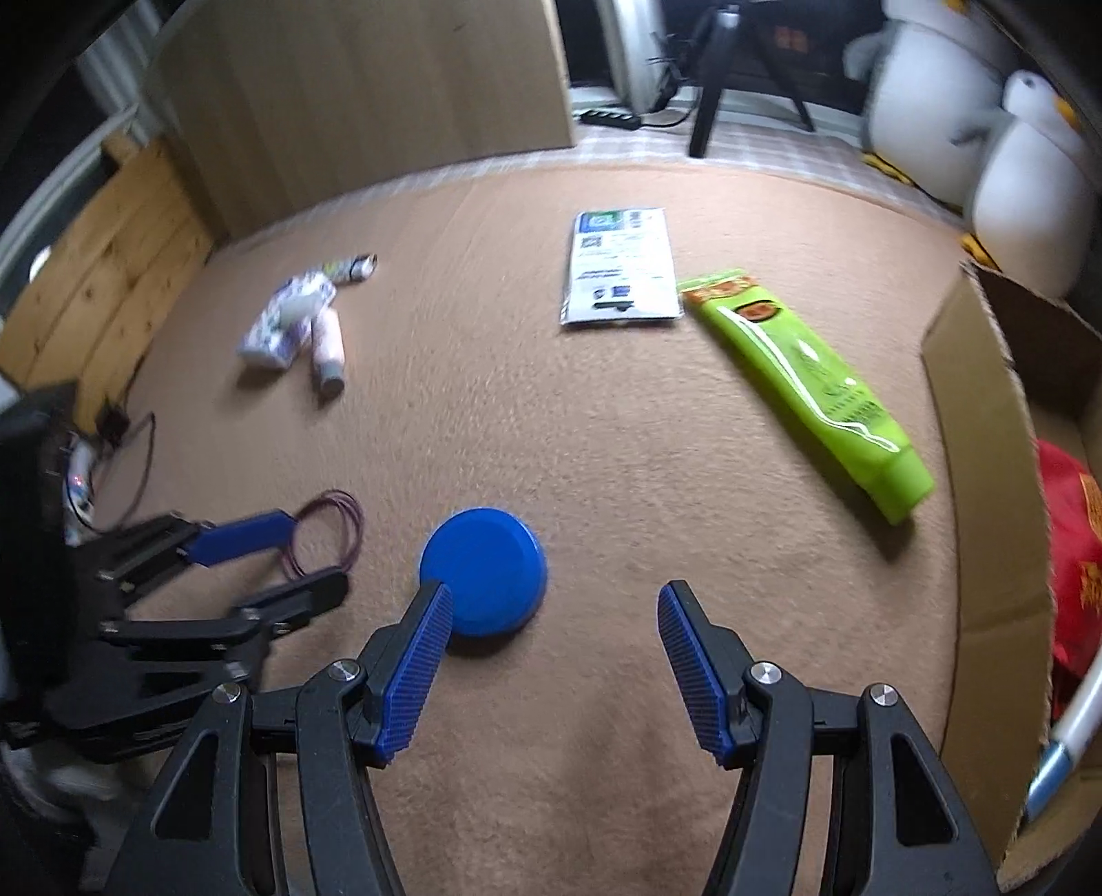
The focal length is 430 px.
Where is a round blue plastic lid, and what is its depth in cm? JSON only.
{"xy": [487, 558], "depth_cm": 15.2}
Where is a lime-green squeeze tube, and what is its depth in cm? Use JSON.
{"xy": [817, 384], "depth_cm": 15.4}
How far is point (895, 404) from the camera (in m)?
0.15
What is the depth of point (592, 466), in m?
0.18
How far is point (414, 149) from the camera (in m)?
0.33
